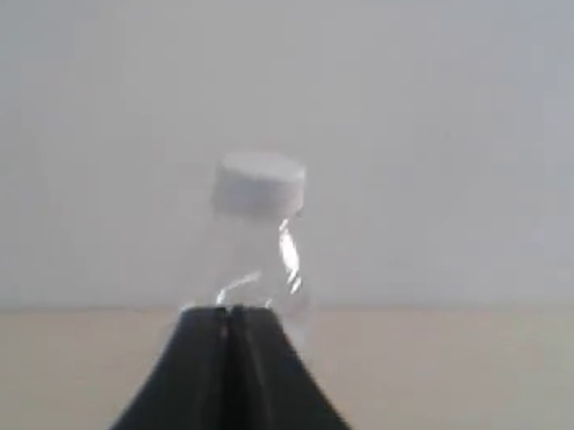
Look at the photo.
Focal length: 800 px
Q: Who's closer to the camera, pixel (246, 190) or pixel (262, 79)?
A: pixel (246, 190)
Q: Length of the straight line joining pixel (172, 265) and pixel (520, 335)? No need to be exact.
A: 317 mm
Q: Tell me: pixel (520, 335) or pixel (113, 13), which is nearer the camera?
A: pixel (113, 13)
